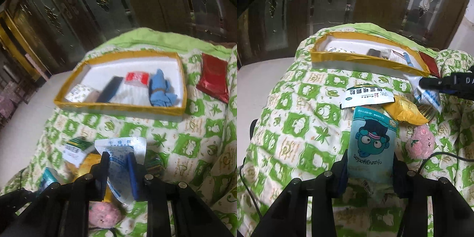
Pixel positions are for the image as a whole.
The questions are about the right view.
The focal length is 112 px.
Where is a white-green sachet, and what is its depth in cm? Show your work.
Pixel: (368, 96)
Endpoints: (341, 98), (391, 91)
Apparent span = √((391 - 341)² + (98 - 91)²) = 50 px
Real span ≈ 8.2 cm
Depth = focal length × real span / apparent span = 112 × 8.2 / 50 = 18.4 cm
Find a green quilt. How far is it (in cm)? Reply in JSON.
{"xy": [297, 127], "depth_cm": 13.7}
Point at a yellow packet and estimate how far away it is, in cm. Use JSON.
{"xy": [408, 111], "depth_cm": 15.3}
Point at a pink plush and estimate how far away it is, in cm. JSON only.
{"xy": [420, 144], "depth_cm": 15.2}
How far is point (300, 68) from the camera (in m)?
0.20
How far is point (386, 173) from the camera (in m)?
0.09
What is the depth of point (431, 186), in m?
0.06
